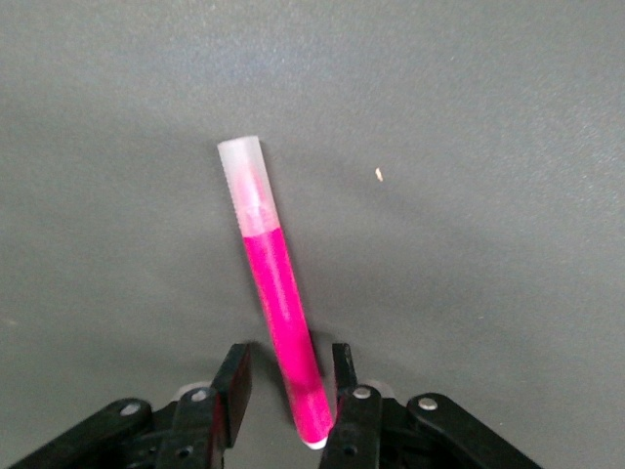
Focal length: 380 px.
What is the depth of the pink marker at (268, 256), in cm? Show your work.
Actual size ~ 13.3 cm
Endpoints: (236, 139), (320, 446)
Size in the image = sqrt((320 - 236)**2 + (446 - 139)**2) = 318 px
Depth = focal length * actual size / size in the image = 380 * 13.3 / 318 = 15.9 cm
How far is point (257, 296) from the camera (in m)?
0.165
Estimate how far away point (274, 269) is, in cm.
14.5
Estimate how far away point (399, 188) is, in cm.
15.3
